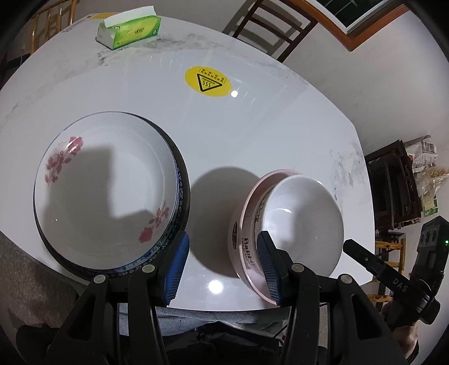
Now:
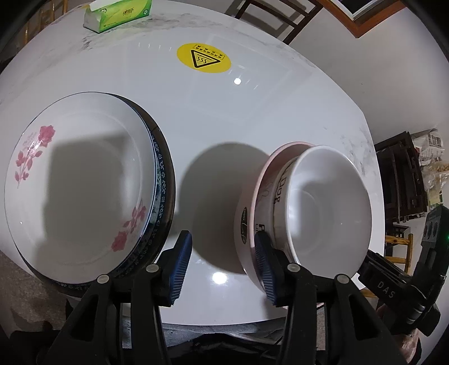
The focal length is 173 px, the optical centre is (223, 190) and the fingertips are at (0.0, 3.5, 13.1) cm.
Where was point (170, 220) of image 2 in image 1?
[186, 219]
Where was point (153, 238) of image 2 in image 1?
[173, 233]
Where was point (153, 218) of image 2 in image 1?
[174, 217]
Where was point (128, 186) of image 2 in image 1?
[151, 190]
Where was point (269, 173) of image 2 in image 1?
[254, 197]
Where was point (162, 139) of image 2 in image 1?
[179, 155]
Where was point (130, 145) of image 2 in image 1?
[153, 158]
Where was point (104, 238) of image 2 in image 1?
[130, 233]
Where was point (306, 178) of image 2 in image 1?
[286, 199]
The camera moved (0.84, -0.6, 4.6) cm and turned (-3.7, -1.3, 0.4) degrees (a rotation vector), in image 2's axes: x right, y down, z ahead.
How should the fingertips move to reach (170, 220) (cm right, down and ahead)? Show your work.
Match in image 1: (186, 219)
Lens distortion: small
With the camera's turn undone = (186, 219) rotated by (3.7, 1.3, -0.4) degrees = (191, 208)
Shift in x = 191 - 170 = 21 px
Pixels from centre = 191 - 223 = -32 px
Depth = (focal length * move right - pixels from centre * move ahead) / shift = (173 * 0.84 - (-32) * 4.6) / 21 = (145.32 - (-147.2)) / 21 = 292.52 / 21 = 13.9 cm
Right of the camera: about -4.5 cm
Down from the camera: about 2.5 cm
From the fingertips = (right, down, depth) - fingertips = (-4.5, 2.5, 13.9) - (0.0, 3.5, 13.1) = (-4.5, -1.0, 0.8) cm
Between the fingers? maybe
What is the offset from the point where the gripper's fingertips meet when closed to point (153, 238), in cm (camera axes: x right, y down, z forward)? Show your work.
Match in image 1: (173, 233)
Lens distortion: too large to triangulate
Depth: about 12.8 cm
Right of the camera: about -5.7 cm
Down from the camera: about 3.9 cm
From the fingertips = (right, down, depth) - fingertips = (-5.7, 3.9, 12.8) - (0.0, 3.5, 13.1) = (-5.7, 0.4, -0.3) cm
Between the fingers? no
